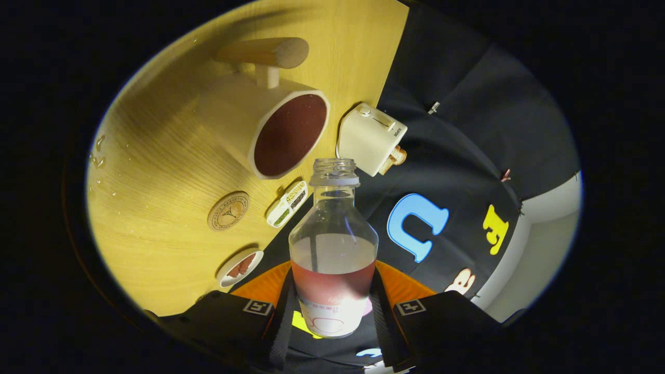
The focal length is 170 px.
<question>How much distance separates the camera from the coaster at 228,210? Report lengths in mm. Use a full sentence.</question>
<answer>From the lens, the coaster at 228,210 is about 264 millimetres away.</answer>
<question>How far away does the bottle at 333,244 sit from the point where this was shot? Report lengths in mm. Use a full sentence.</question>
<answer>Relative to the camera, the bottle at 333,244 sits at a depth of 94 millimetres.</answer>
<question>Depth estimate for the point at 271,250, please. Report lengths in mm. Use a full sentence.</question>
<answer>In this image, the depth of the point at 271,250 is roughly 655 millimetres.</answer>
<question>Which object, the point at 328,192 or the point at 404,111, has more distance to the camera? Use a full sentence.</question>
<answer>Out of the point at 328,192 and the point at 404,111, the one further from the camera is the point at 404,111.</answer>
